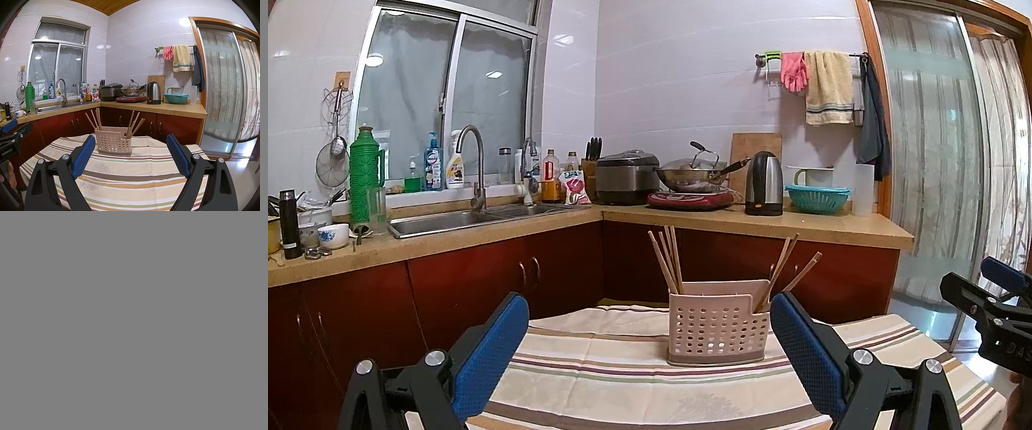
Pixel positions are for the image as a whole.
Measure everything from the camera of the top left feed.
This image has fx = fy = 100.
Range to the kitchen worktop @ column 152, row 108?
81.7cm

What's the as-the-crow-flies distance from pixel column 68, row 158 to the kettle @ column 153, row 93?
96.2cm

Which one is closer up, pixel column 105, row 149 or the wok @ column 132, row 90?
pixel column 105, row 149

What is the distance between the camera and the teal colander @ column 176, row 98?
95.1cm

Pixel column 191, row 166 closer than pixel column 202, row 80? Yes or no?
yes

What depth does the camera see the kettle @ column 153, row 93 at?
96.4cm

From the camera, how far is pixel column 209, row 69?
103.2cm

